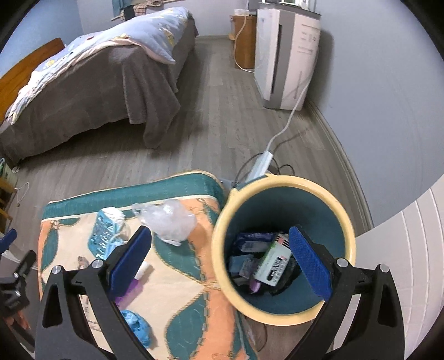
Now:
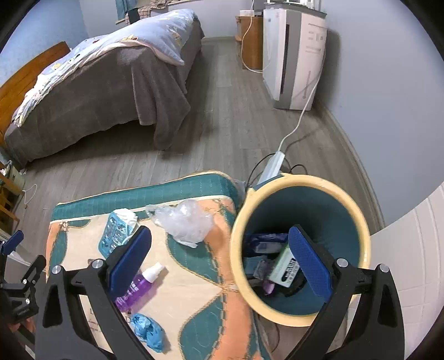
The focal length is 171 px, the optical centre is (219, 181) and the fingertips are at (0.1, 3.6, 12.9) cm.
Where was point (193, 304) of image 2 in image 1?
[178, 301]
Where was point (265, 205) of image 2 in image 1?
[248, 205]
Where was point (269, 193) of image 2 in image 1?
[252, 194]
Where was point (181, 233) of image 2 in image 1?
[165, 231]
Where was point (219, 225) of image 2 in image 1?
[202, 224]
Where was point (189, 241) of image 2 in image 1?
[172, 240]
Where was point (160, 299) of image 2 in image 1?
[146, 296]
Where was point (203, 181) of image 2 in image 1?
[187, 181]
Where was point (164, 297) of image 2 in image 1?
[150, 294]
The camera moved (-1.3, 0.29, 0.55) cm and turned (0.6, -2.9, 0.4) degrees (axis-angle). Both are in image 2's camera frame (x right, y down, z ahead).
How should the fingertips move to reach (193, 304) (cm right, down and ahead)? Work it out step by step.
In image 1: (178, 301)
Lens distortion: too large to triangulate
Estimated depth: about 21.0 cm
Right of the camera: about -4.0 cm
Down from the camera: about 18.9 cm
Offset = (right, down, depth) - fingertips = (-4.0, 18.9, 21.0) - (0.1, 3.6, 12.9) = (-4.1, 15.3, 8.1) cm
If I closed now, would that point be between the fingertips? no
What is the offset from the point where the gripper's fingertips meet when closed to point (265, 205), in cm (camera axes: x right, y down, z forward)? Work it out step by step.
In image 1: (248, 205)
Lens distortion: small
Corrected for the turn = (248, 205) rotated by (-0.6, 2.9, -0.4) degrees = (257, 207)
Shift in x = 257 - 265 = -8 px, too small to triangulate
Estimated depth: about 29.5 cm
Right of the camera: about 8.1 cm
Down from the camera: about 4.3 cm
Offset = (right, down, depth) - fingertips = (8.1, 4.3, 29.5) - (0.1, 3.6, 12.9) = (8.0, 0.7, 16.6) cm
If I closed now, would that point be between the fingertips? no
